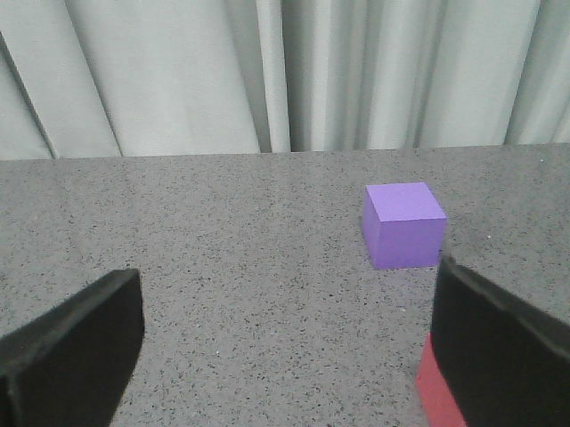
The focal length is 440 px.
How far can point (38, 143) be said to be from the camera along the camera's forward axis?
0.608 metres

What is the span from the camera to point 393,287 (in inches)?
15.92

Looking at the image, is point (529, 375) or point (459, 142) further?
point (459, 142)

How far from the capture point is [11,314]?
392mm

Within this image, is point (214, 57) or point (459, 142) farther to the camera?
point (459, 142)

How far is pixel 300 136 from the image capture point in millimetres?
647

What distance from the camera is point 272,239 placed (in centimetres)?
46.7

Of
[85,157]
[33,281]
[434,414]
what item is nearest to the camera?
[434,414]

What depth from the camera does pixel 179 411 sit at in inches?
12.40

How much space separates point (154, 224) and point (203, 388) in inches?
8.53

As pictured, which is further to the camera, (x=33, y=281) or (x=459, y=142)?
(x=459, y=142)

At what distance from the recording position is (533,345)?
69 millimetres

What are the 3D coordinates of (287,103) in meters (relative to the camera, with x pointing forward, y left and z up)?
(0.603, -0.002, 0.125)

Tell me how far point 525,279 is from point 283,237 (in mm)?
236

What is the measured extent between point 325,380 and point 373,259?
0.439 ft

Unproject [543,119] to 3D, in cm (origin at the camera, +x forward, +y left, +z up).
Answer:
(61.0, -35.7, 10.3)

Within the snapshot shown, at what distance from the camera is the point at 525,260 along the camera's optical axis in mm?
432

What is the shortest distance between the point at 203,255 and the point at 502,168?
400 millimetres

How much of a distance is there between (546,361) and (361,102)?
589 mm

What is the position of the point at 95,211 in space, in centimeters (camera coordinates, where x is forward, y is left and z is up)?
(51.7, 22.3, -2.1)

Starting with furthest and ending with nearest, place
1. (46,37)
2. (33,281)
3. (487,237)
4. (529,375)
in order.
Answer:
(46,37) → (487,237) → (33,281) → (529,375)

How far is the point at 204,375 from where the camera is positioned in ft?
1.106

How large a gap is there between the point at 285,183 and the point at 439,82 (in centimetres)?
26.3
